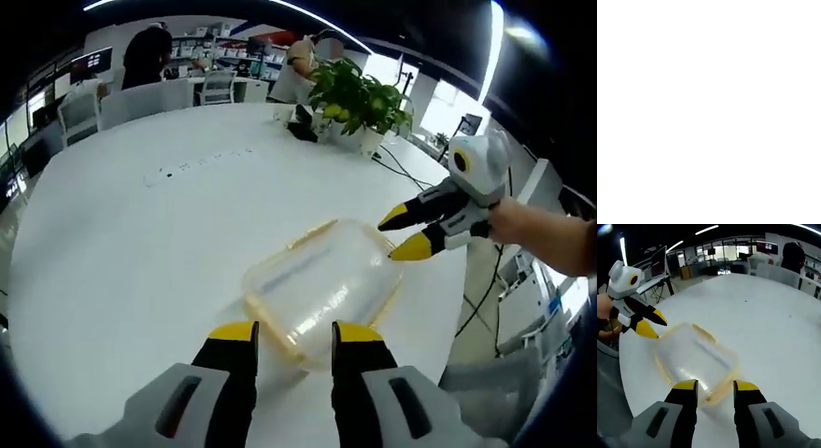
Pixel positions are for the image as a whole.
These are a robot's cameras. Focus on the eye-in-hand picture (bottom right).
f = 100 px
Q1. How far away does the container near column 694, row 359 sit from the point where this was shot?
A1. approximately 241 mm

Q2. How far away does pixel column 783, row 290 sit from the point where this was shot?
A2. approximately 490 mm

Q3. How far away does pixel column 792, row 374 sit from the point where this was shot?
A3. approximately 155 mm

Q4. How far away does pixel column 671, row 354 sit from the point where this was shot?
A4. approximately 264 mm

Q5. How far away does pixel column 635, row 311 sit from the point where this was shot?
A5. approximately 191 mm

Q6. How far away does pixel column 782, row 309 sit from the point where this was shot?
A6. approximately 331 mm

